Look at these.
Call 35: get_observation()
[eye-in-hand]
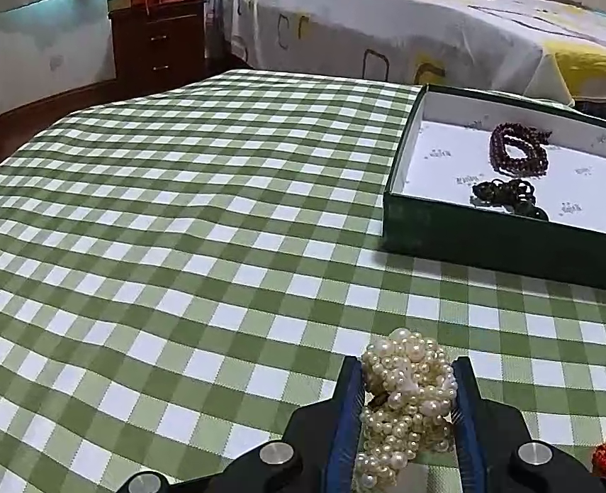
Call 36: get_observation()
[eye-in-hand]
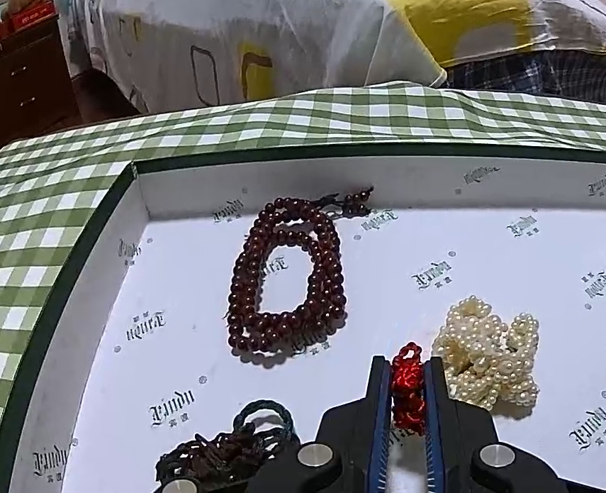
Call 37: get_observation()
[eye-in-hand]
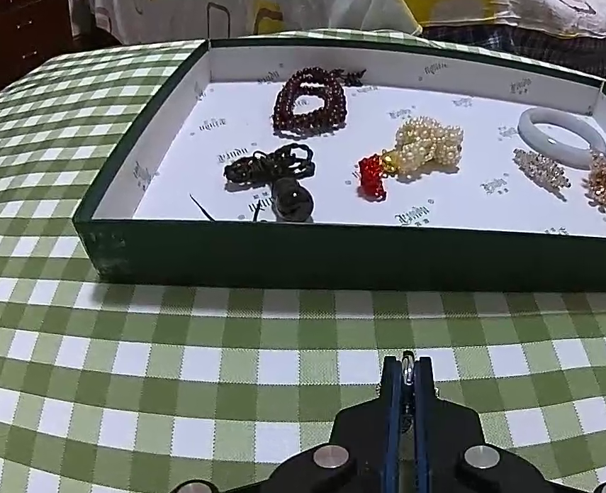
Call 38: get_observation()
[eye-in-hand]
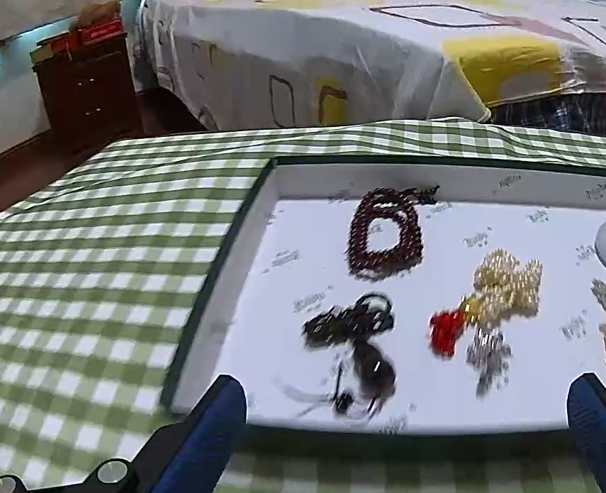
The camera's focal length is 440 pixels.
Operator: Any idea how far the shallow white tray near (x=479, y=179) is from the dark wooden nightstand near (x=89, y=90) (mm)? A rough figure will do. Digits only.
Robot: 1955
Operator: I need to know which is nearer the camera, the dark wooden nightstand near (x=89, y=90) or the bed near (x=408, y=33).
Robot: bed
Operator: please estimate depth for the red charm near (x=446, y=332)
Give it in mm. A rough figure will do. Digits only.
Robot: 208
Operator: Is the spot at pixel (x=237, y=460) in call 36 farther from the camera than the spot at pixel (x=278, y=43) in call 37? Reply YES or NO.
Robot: NO
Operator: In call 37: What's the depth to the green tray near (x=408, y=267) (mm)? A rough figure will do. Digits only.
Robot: 164
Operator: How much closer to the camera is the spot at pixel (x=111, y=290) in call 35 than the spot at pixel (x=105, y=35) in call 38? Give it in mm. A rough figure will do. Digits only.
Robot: 1463
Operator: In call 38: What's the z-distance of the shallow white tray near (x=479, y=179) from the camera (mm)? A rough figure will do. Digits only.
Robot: 295
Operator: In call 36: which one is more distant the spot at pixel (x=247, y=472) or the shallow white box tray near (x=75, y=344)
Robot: shallow white box tray near (x=75, y=344)
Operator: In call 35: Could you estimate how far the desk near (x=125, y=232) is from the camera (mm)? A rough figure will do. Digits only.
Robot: 252
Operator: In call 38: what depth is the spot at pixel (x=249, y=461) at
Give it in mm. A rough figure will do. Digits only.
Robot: 176
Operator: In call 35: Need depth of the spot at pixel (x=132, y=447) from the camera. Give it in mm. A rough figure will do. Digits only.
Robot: 143
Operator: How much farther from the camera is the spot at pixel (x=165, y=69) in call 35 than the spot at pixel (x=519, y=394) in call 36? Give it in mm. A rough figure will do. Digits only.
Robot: 1783
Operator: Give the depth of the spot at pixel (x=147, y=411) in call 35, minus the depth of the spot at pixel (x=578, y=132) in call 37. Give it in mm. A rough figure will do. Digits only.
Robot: -120
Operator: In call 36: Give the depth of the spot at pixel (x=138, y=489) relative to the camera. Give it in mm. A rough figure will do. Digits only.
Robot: 125
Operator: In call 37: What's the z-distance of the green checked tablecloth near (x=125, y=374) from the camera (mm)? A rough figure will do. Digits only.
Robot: 150
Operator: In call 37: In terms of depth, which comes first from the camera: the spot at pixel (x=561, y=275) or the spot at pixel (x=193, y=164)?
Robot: spot at pixel (x=561, y=275)
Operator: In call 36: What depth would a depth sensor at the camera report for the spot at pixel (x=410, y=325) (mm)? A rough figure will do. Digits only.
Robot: 161
